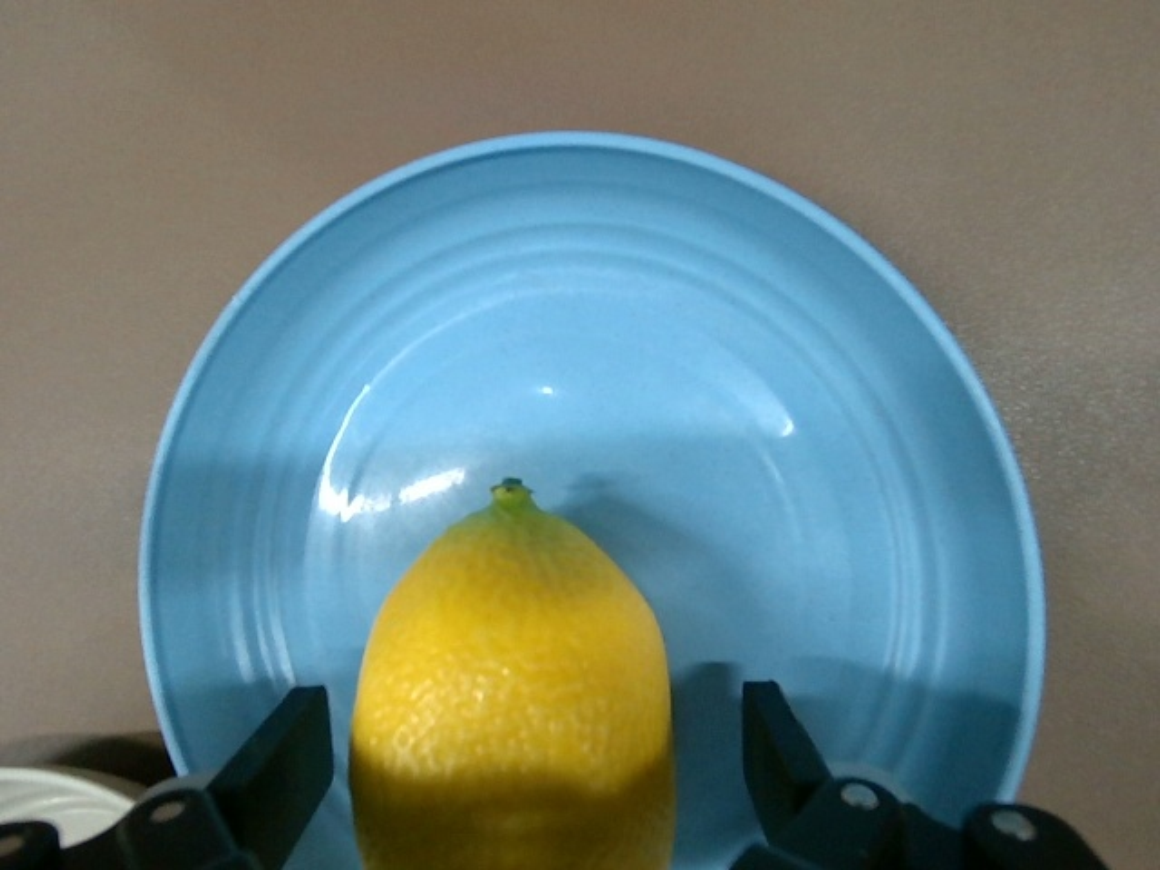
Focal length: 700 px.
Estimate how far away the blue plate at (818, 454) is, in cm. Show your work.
Physical size: about 19.2 cm
Edge pixels: (145, 501), (1028, 501)
Size in pixels = 1028 - 145 = 883 px
Depth = focal length * physical size / size in pixels = 700 * 19.2 / 883 = 15.2 cm
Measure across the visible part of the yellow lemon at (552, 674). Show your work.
Physical size: about 5.6 cm
Edge pixels: (359, 674), (667, 674)
Size in pixels = 667 - 359 = 308 px
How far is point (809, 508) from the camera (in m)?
0.155
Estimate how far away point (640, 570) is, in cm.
16.3
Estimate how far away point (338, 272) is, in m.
0.167
